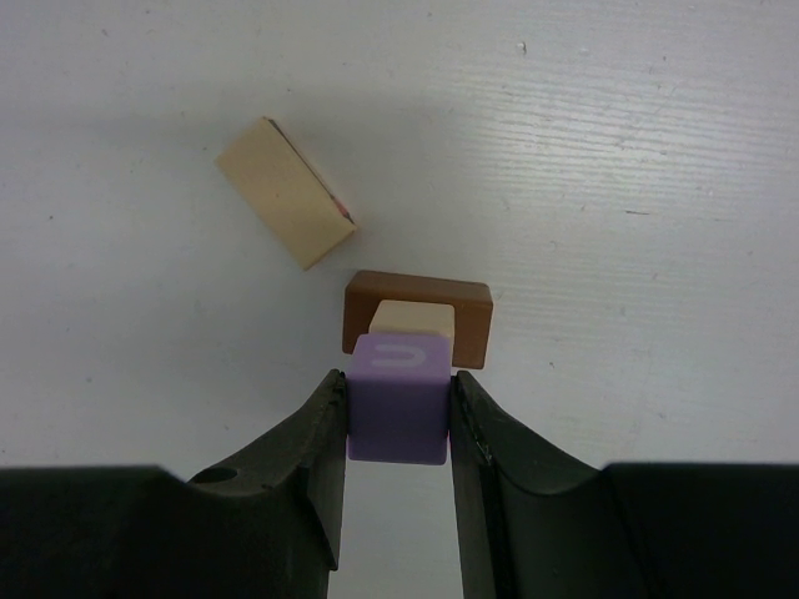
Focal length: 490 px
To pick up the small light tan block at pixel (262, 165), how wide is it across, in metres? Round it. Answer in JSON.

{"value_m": 0.03}

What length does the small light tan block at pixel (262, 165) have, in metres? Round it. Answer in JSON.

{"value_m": 0.06}

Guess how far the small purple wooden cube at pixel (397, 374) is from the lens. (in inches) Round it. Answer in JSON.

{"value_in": 5}

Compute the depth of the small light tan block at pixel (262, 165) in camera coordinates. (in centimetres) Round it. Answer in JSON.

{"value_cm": 20}

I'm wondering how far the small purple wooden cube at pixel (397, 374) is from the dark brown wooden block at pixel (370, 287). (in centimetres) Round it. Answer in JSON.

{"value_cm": 7}

